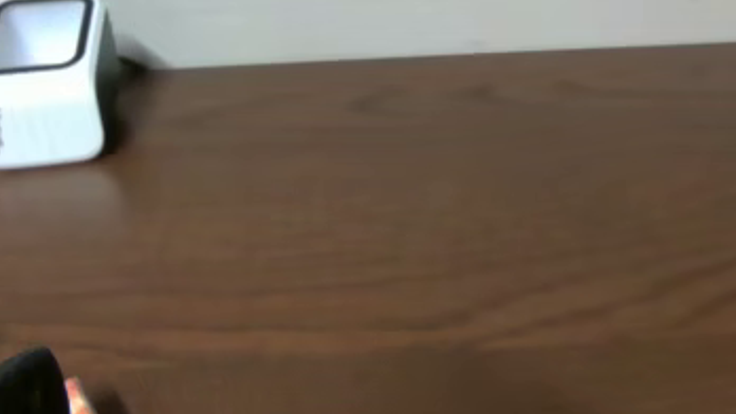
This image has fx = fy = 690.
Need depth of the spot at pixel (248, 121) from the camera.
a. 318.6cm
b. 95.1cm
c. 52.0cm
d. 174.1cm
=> c. 52.0cm
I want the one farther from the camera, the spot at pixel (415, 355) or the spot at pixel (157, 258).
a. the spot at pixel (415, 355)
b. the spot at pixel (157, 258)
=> b. the spot at pixel (157, 258)
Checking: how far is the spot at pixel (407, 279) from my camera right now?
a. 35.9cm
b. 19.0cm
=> a. 35.9cm
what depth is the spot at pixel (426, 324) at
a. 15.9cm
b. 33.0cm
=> b. 33.0cm
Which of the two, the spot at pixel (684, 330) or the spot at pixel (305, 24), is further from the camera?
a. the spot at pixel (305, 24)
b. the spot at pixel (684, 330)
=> a. the spot at pixel (305, 24)
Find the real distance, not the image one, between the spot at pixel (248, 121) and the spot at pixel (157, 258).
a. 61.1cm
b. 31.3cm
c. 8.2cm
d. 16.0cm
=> d. 16.0cm
